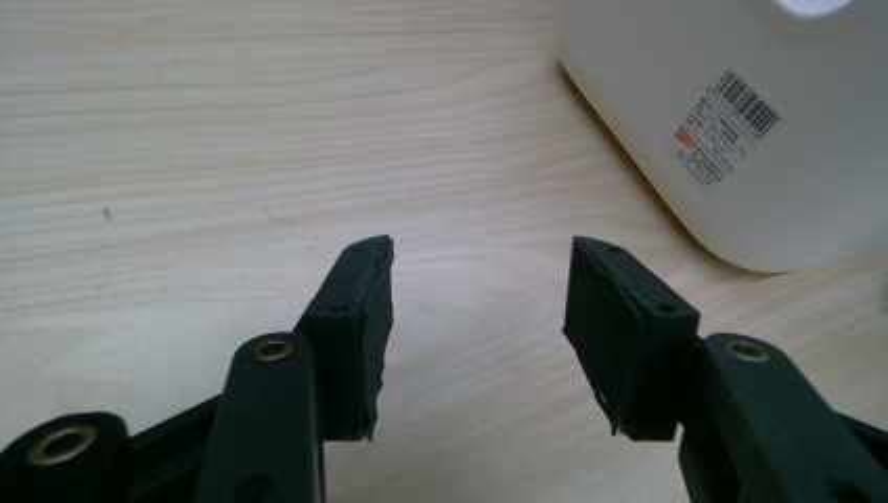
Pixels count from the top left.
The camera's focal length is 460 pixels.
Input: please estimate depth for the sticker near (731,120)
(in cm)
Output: roughly 15.1 centimeters
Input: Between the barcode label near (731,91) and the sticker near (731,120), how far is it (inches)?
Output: roughly 0.4 inches
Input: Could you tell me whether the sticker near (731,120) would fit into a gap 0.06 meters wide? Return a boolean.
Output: true
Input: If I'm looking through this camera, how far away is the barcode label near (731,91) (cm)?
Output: roughly 14.9 centimeters
